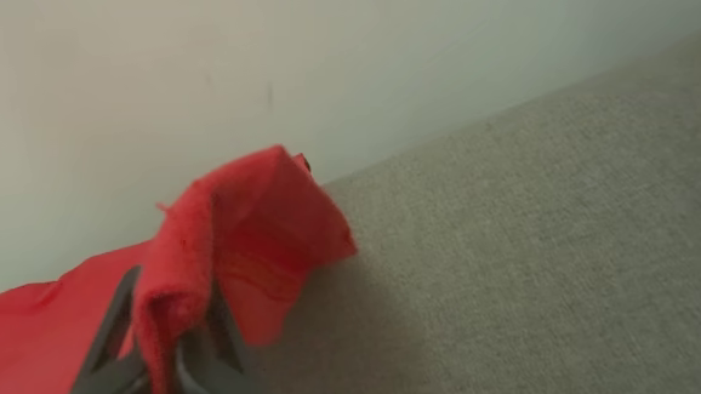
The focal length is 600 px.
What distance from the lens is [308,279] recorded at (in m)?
0.24

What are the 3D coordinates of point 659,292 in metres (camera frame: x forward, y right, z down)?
(0.190, 0.082, 0.027)

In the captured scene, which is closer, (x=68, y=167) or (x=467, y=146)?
(x=467, y=146)

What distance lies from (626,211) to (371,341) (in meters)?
0.09

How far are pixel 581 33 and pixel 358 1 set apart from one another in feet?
0.46

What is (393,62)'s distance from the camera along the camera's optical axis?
1.385ft

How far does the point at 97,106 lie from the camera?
41.0 centimetres

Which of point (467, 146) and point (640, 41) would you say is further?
point (640, 41)

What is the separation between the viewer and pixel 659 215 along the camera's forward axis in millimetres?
212

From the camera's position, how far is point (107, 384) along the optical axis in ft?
0.23

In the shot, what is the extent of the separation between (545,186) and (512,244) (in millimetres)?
31

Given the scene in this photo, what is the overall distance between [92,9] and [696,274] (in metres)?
0.35

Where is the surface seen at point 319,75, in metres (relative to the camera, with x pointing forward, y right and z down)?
(0.421, -0.022, -0.083)

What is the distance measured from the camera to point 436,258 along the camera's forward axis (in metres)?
0.23

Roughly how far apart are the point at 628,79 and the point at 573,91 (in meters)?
0.02

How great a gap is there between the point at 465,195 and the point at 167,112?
9.90 inches

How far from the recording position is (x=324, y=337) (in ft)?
0.70

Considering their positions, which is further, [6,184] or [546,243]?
[6,184]

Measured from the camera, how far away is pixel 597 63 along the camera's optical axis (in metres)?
0.44

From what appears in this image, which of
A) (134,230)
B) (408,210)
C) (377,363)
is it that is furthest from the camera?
(134,230)

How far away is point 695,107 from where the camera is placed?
0.25m

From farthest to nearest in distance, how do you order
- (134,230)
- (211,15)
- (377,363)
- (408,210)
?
(134,230) → (211,15) → (408,210) → (377,363)

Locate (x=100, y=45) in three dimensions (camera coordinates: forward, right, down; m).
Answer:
(0.385, -0.168, -0.105)
